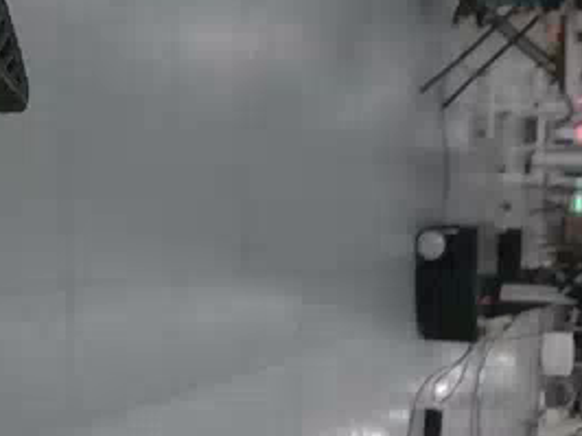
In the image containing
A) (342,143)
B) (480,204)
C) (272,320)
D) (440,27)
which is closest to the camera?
(272,320)

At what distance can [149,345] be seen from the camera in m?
2.092

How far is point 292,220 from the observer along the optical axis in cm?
292.0

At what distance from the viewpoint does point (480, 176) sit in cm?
586.2

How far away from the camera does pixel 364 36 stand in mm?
3602

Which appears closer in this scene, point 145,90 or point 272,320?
point 145,90

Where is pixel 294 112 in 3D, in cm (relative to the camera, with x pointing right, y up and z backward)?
(1.7, 34.1, -293.1)

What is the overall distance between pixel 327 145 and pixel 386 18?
37.65 inches

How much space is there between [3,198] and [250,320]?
108.0 cm

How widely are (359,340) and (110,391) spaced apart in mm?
1747

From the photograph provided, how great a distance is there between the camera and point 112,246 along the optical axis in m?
1.982

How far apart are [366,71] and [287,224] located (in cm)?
102.7

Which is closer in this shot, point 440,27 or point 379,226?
point 379,226

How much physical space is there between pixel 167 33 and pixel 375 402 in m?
2.085

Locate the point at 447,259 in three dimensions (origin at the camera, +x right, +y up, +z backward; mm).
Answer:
(787, -210, -4279)

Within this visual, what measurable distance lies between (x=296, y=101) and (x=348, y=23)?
0.639 meters

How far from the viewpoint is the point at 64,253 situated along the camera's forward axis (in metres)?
1.820

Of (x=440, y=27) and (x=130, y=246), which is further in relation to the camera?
(x=440, y=27)

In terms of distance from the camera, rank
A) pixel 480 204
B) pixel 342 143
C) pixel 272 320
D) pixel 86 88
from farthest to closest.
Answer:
1. pixel 480 204
2. pixel 342 143
3. pixel 272 320
4. pixel 86 88

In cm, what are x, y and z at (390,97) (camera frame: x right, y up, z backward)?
(45.6, 53.6, -395.8)

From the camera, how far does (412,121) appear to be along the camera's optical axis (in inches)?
168.16

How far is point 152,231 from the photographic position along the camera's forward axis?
2.124 m

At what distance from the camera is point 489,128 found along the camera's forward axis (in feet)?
19.950
